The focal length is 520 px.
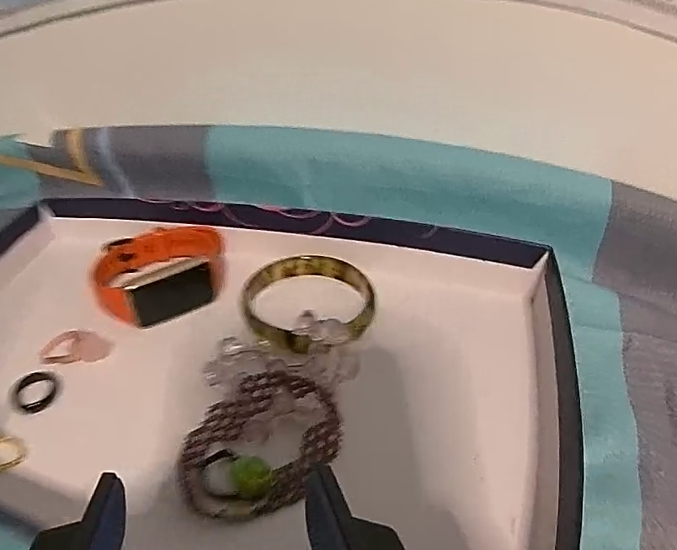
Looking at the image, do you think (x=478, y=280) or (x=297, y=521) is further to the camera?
(x=478, y=280)

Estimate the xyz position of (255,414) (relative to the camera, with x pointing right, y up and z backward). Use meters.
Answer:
(-0.029, -0.050, -0.179)

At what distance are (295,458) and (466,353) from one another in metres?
0.090

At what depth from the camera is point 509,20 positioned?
0.256 m

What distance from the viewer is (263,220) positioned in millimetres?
264

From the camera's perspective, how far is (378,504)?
0.521ft

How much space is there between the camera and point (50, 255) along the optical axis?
283mm

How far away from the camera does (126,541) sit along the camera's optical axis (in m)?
0.141

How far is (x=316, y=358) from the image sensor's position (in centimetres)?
20.8

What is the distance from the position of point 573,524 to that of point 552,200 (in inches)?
7.91

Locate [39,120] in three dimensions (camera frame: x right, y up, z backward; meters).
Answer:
(-0.239, 0.140, -0.367)

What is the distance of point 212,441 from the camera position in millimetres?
171

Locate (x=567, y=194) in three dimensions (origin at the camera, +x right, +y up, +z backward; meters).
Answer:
(0.135, 0.050, -0.280)

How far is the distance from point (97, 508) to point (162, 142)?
0.965ft

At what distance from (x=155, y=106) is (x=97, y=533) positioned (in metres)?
0.323

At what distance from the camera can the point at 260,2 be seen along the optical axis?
0.935 ft

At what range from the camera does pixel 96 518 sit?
84 mm

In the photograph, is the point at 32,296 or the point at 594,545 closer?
the point at 594,545

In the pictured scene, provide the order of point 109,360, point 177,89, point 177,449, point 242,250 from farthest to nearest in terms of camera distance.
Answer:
1. point 177,89
2. point 242,250
3. point 109,360
4. point 177,449

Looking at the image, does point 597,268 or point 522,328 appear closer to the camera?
point 522,328

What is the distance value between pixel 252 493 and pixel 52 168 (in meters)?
0.333

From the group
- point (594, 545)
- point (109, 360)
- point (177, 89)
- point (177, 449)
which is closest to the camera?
point (594, 545)

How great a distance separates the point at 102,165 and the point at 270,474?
0.288 m
